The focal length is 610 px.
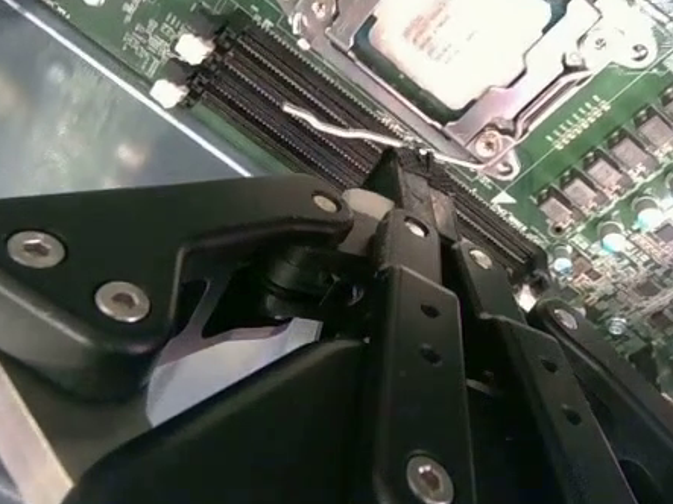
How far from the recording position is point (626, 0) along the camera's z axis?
16.1 centimetres

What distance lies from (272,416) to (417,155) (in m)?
0.10

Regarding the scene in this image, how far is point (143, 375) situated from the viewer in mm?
72

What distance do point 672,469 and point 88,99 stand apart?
7.70 inches

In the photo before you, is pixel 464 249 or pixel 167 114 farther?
pixel 167 114

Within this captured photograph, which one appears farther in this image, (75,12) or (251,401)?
(75,12)

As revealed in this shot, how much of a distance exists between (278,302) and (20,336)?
4.7cm

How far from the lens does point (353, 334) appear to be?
98 millimetres

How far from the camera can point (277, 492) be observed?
6.3 centimetres

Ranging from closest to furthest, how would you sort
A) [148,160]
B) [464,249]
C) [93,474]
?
[93,474] → [464,249] → [148,160]

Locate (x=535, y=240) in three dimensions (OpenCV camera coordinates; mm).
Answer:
(74, -4, 221)

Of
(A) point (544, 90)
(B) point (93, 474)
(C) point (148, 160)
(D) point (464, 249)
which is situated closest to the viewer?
(B) point (93, 474)

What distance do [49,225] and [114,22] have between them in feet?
0.52

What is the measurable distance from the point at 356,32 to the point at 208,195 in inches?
4.22

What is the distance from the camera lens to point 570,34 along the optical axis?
16.6 cm

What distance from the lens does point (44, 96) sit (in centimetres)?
19.5

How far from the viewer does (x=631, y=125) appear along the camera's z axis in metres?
0.18

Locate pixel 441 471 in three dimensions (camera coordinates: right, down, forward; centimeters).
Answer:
(1.1, 2.3, 6.5)

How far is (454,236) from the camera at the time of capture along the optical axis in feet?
0.42

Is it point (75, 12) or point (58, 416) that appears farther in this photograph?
point (75, 12)

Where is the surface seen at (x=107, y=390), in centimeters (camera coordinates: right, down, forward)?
(-2.6, 1.6, 7.1)

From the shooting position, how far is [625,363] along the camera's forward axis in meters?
0.11

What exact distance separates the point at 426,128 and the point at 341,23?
1.76 inches
